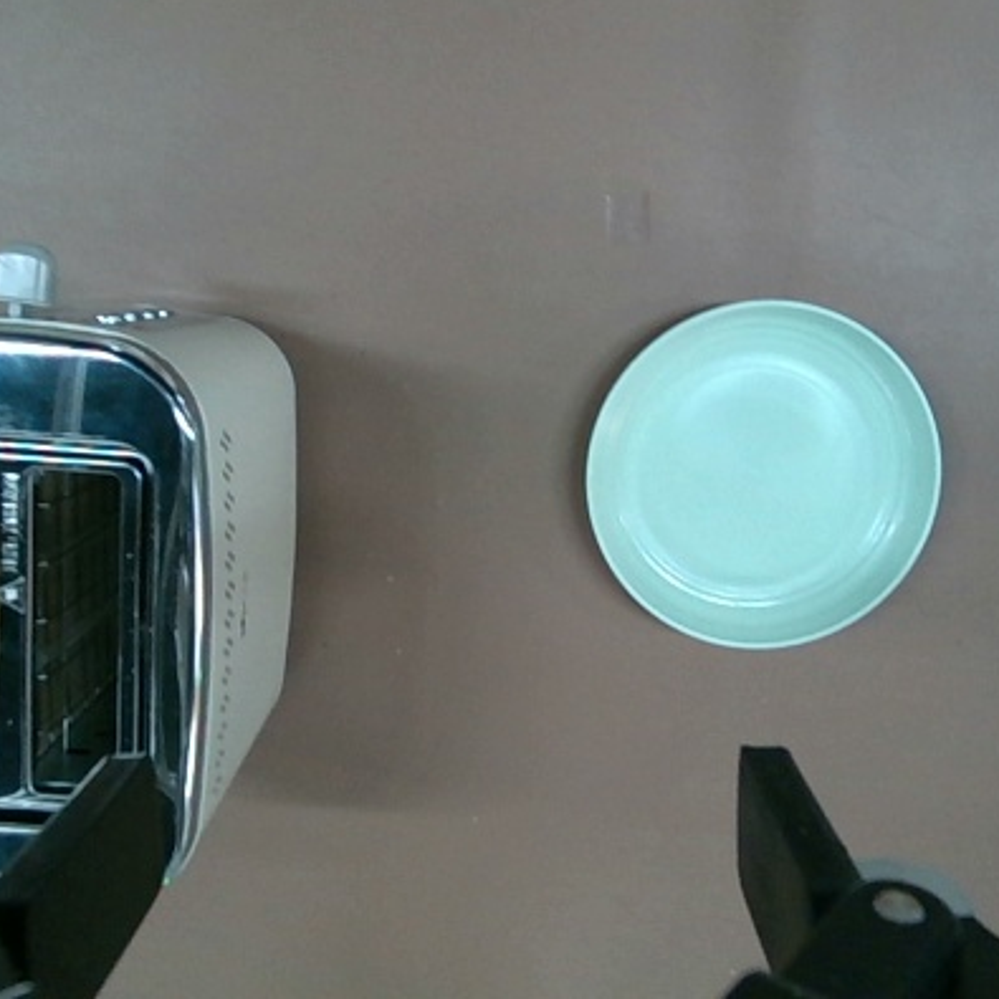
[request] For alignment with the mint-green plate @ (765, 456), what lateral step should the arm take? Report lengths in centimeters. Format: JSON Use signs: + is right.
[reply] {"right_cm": 15.2}
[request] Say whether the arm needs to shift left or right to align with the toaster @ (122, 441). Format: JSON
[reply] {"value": "left"}
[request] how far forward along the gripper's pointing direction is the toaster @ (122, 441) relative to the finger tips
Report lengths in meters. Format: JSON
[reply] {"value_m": 0.221}
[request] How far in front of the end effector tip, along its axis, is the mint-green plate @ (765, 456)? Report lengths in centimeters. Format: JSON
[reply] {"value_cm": 40.0}
